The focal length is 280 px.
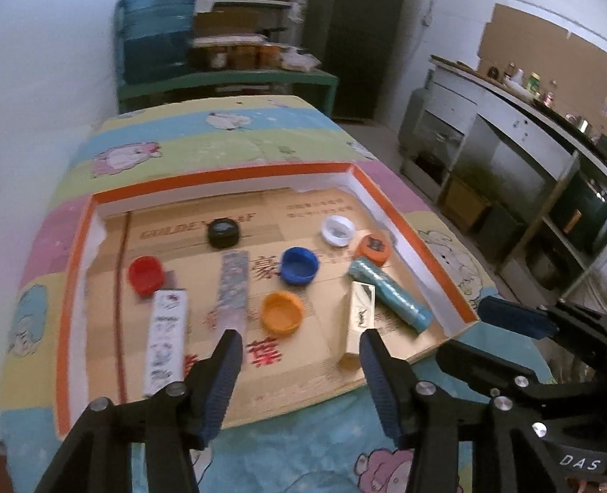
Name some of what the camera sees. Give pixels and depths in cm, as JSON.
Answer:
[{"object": "pastel cartoon-print cloth", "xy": [306, 479], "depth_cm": 11.6}, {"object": "shallow cardboard tray", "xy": [78, 261], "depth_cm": 16.9}, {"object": "glossy gold rectangular lipstick case", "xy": [359, 321], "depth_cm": 18.0}, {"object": "blue cap", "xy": [299, 265], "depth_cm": 21.9}, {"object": "open orange cap", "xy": [282, 312], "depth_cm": 18.8}, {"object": "grey patterned long box", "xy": [230, 293], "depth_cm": 17.5}]

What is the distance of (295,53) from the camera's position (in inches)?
33.89

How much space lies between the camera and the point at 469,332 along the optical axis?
20.7 cm

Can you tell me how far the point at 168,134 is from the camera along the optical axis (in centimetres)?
39.7

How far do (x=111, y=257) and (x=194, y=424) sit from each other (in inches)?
7.90

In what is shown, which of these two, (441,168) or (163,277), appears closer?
(163,277)

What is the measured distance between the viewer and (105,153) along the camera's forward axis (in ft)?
1.124

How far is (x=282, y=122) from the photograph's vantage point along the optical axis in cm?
47.6

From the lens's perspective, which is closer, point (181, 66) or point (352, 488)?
point (352, 488)

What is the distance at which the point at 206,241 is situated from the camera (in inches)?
9.07

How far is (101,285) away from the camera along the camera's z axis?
0.577 feet

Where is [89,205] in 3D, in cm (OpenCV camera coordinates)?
(-20.8, -4.4, 20.4)

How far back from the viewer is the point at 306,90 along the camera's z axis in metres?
1.948

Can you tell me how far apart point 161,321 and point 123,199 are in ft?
0.505

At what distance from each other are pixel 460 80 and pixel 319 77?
701 millimetres

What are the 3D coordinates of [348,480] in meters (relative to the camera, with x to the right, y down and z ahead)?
(0.027, 0.139, 0.117)

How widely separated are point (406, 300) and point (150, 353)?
0.625ft

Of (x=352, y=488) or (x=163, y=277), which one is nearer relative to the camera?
(x=352, y=488)
